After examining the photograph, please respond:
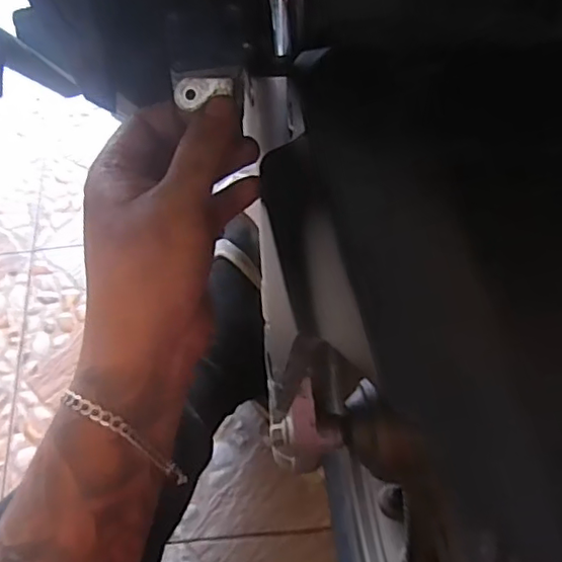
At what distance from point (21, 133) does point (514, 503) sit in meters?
0.966

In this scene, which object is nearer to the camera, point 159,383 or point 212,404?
point 159,383

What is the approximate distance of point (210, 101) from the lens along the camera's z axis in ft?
0.944

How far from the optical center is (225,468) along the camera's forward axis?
28.49 inches

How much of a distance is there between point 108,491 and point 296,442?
0.217m

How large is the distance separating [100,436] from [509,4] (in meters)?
0.353

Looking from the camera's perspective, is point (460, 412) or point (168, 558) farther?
point (168, 558)

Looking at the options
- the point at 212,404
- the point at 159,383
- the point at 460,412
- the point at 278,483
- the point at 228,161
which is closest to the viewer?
the point at 460,412

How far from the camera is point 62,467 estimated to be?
0.248m

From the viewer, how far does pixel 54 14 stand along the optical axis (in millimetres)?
324

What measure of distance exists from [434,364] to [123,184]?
157 mm

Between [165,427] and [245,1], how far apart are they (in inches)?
8.38

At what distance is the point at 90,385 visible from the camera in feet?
0.834

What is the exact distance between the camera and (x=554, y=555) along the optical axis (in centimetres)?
20.1

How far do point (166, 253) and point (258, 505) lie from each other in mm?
520

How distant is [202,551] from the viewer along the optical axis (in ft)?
2.247

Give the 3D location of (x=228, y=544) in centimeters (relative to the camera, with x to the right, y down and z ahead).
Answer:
(-6.0, 28.8, 69.1)

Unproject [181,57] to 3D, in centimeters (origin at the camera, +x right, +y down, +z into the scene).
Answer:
(-5.0, -11.3, 30.0)

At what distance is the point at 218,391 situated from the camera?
2.122ft

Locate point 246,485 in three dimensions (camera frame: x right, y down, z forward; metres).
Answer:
(-0.041, 0.232, 0.714)

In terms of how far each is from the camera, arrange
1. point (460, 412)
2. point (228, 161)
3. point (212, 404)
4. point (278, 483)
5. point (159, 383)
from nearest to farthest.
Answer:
point (460, 412), point (159, 383), point (228, 161), point (212, 404), point (278, 483)

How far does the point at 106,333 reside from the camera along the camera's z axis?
0.256m
